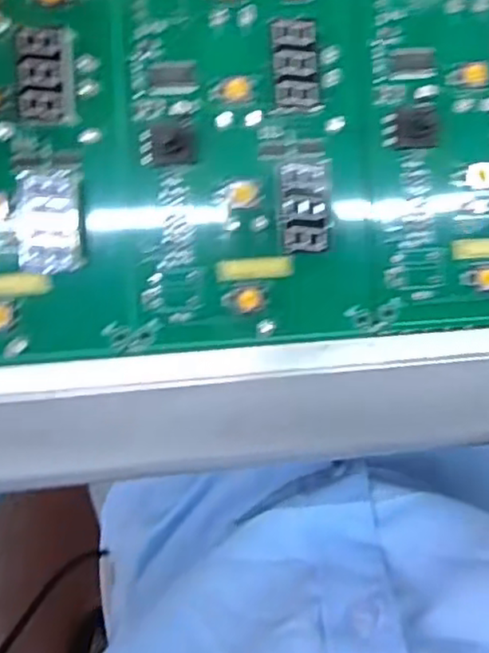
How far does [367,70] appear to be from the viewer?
25.3cm

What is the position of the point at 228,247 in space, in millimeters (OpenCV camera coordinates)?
(-6, -37, 267)

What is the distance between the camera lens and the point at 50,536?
0.652 meters

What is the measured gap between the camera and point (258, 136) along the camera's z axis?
257mm

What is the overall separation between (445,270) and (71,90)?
0.565ft

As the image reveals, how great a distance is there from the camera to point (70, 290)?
27.2 centimetres

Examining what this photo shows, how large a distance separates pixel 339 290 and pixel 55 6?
0.553ft

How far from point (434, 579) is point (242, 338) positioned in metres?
0.121

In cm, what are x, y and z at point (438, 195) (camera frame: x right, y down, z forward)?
(8.4, -5.9, 26.0)

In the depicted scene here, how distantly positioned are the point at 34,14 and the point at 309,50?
11.6cm

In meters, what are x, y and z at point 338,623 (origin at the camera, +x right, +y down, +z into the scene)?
(0.038, 0.107, 0.263)

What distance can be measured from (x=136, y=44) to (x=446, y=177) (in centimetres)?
14.3

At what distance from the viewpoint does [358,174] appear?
0.262 m

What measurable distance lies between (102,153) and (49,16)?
0.203 feet

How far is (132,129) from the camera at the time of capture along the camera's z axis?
260mm

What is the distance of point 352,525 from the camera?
0.302 metres

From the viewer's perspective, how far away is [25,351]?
0.274 meters

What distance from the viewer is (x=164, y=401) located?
0.269 meters
